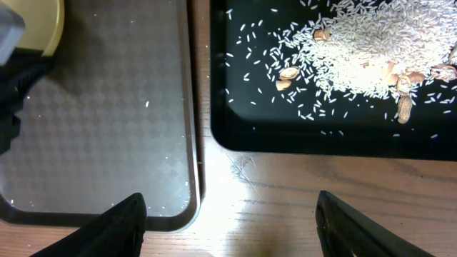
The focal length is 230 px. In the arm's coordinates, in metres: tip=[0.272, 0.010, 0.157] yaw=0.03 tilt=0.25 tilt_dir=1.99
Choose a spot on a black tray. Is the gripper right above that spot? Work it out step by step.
Black tray: at (264, 127)
Spot straight below the gripper: (241, 128)
Error right in the image ≈ 0.025 m
Error up in the image ≈ 0.001 m
Image right, in the arm's axes = (cos(yaw), sin(yaw)) = (cos(0.03), sin(0.03)) = (1.000, 0.030)
Image up, in the arm's axes = (-sin(yaw), cos(yaw)) = (-0.030, 1.000)
Move = error right × image right + error up × image up = 0.025 × (1.000, 0.030) + 0.001 × (-0.030, 1.000) = (0.025, 0.002) m
Goal = tip + move = (0.272, 0.010) + (0.025, 0.002) = (0.297, 0.012) m
Length of the move = √(0.025² + 0.002²) = 0.025 m
Lined up (within 0.02 m)? 0.025 ≥ 0.02, so no
